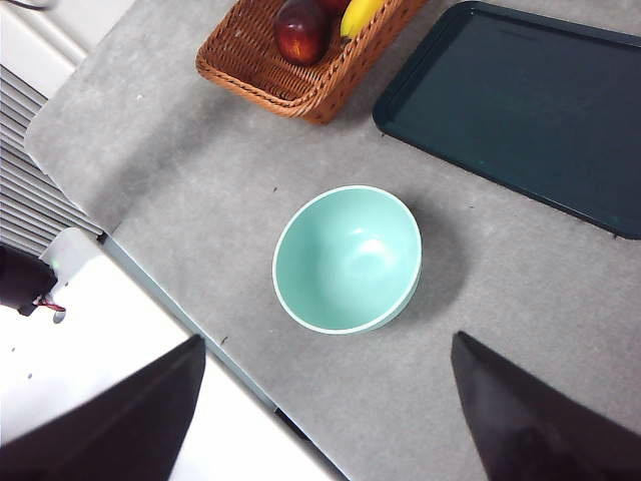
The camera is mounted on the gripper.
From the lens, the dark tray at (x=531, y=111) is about 38.4 cm away.
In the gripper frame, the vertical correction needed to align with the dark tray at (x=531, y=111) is 3.4 cm up.
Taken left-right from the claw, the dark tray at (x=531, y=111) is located 17.1 cm right.
